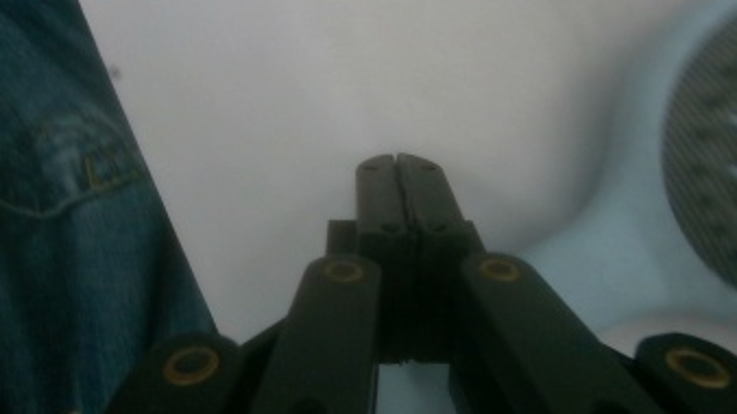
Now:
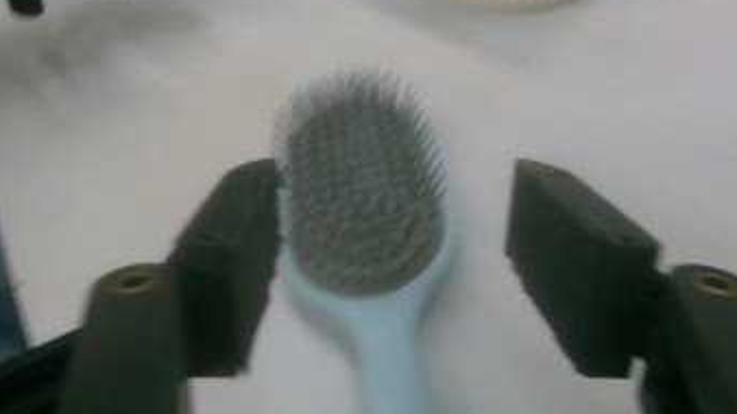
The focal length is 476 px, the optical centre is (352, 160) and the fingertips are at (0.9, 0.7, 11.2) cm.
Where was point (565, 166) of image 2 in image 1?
out of view
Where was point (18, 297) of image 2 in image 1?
[122, 104]
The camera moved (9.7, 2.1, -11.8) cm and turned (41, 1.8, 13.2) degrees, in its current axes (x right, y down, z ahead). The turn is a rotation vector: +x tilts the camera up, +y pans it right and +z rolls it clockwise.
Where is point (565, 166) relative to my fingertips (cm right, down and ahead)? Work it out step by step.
Same point in image 1: out of view, so can't triangulate
Depth by eye ≈ 20.6 cm
Right of the camera = (x - centre x) · depth / focal length = (565 - 352) · 20.6 / 476 = 9.2 cm
Down from the camera = (y - centre y) · depth / focal length = (166 - 160) · 20.6 / 476 = 0.3 cm
From the fingertips = (right, down, depth) - fingertips = (9.2, 0.3, 20.6) - (0.9, 0.7, 11.2) = (8.3, -0.4, 9.4) cm
Between the fingers? no
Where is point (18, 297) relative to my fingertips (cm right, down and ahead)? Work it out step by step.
Same point in image 1: (122, 104)
Lens distortion: small
Corrected for the turn = (122, 104) rotated by (-41, -1.8, -13.2) degrees = (79, 565)
Parallax in y = 565 - 297 = 268 px
Pixels from centre = 565 - 160 = 405 px
Depth = (focal length · move down - pixels from centre · move ahead) / parallax = (476 · 2.1 - 405 · (-11.8)) / 268 = (999.6 - (-4779)) / 268 = 5778.6 / 268 = 21.6 cm
Right of the camera ≈ -15.3 cm
Down from the camera ≈ 6.3 cm
From the fingertips = (right, down, depth) - fingertips = (-15.3, 6.3, 21.6) - (0.9, 0.7, 11.2) = (-16.2, 5.6, 10.4) cm
Between the fingers? no
